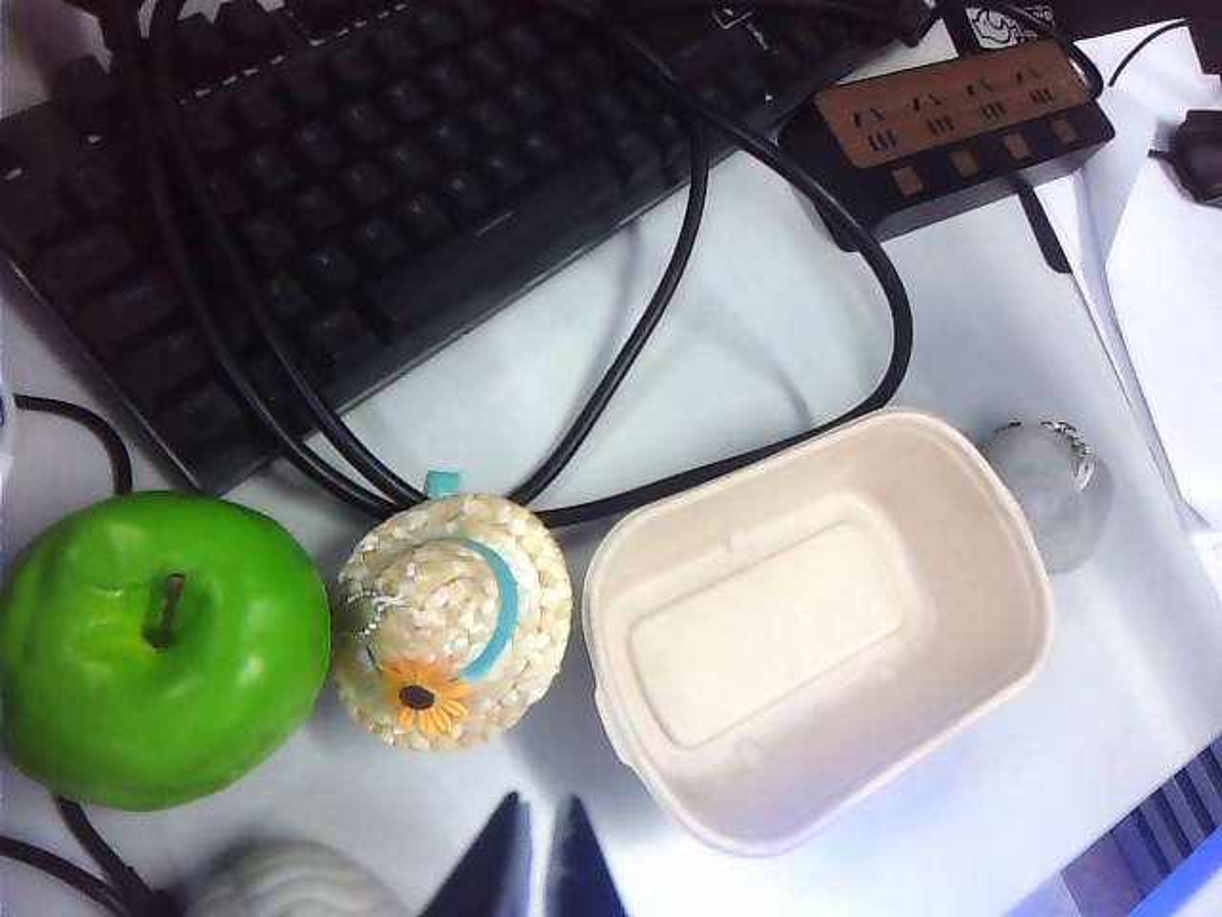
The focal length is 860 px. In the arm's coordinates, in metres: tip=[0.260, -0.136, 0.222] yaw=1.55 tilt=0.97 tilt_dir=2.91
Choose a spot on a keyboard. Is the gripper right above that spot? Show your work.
Keyboard: pixel (346, 191)
Where the gripper would land: (393, 841)
Gap right in the picture ≈ -0.045 m
Gap up in the picture ≈ 0.199 m
Picture right, in the arm's axes = (cos(yaw), sin(yaw)) = (cos(1.55), sin(1.55)) = (0.021, 1.000)
Picture up, in the arm's axes = (-sin(yaw), cos(yaw)) = (-1.000, 0.021)
Move = gap right × picture right + gap up × picture up = -0.045 × (0.021, 1.000) + 0.199 × (-1.000, 0.021) = (-0.200, -0.041) m
New position = tip + move = (0.260, -0.136) + (-0.200, -0.041) = (0.060, -0.177) m
Length of the move = √((-0.200)² + (-0.041)²) = 0.204 m
Lined up (within 0.02 m)? 0.204 ≥ 0.02, so no
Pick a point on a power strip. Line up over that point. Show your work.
Power strip: pixel (955, 106)
Where the gripper would land: (393, 841)
Gap right in the picture ≈ 0.231 m
Gap up in the picture ≈ 0.349 m
Picture right, in the arm's axes = (cos(yaw), sin(yaw)) = (cos(1.55), sin(1.55)) = (0.021, 1.000)
Picture up, in the arm's axes = (-sin(yaw), cos(yaw)) = (-1.000, 0.021)
Move = gap right × picture right + gap up × picture up = 0.231 × (0.021, 1.000) + 0.349 × (-1.000, 0.021) = (-0.344, 0.238) m
New position = tip + move = (0.260, -0.136) + (-0.344, 0.238) = (-0.084, 0.102) m
Length of the move = √((-0.344)² + 0.238²) = 0.418 m
Lined up before the move (within 0.02 m)? 0.418 ≥ 0.02, so no
